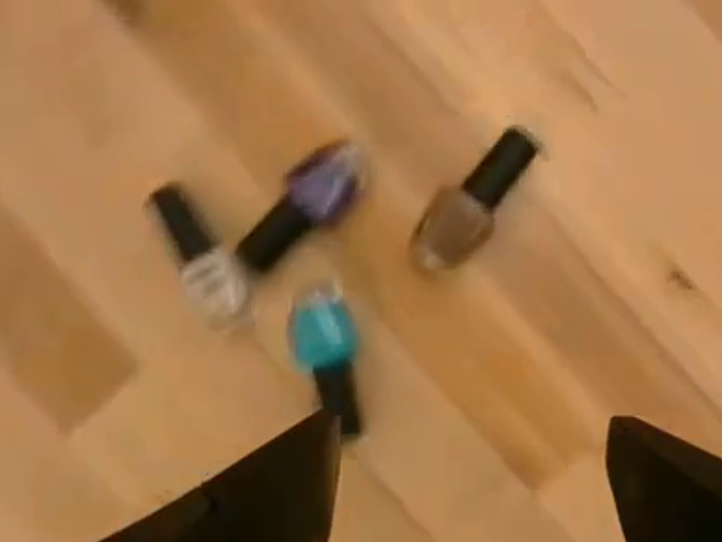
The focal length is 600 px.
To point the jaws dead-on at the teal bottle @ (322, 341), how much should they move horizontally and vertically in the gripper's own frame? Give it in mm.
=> 47 millimetres left, then 29 millimetres down
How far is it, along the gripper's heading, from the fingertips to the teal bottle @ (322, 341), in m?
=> 0.123 metres
